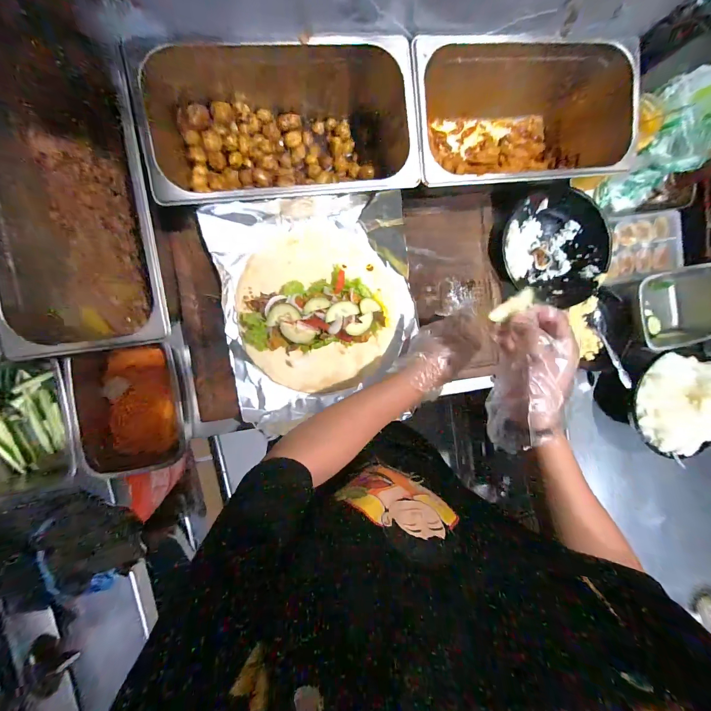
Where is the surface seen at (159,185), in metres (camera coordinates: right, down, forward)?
(-0.226, -0.195, 0.371)

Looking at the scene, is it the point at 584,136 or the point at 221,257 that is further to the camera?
the point at 584,136

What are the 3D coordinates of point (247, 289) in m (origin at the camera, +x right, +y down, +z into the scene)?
(-0.161, -0.099, 0.480)

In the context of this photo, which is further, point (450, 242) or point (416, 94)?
point (450, 242)

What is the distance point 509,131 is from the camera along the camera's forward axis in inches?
22.14

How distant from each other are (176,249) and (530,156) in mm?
614

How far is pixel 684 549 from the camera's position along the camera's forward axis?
26.33 inches

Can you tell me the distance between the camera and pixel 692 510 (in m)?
0.68

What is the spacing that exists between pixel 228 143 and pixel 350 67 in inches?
8.09

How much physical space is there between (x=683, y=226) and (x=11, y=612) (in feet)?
4.08

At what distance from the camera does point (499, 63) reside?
50.6cm

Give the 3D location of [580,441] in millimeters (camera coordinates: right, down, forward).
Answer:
(459, 175, 660)

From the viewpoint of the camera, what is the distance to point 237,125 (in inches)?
17.85

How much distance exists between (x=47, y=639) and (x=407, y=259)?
76.1 centimetres

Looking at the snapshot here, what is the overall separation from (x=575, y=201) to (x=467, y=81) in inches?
10.35

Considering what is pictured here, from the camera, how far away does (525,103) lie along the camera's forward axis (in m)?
0.54

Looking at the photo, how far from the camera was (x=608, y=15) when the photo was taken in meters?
0.40

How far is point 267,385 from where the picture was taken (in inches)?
19.49

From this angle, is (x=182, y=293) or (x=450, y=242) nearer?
(x=182, y=293)

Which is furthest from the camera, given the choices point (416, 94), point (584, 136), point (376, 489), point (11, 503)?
point (584, 136)

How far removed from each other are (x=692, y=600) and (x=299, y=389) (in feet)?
3.05

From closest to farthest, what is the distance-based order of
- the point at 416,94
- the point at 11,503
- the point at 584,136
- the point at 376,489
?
1. the point at 376,489
2. the point at 416,94
3. the point at 11,503
4. the point at 584,136

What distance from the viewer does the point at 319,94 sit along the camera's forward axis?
476 mm
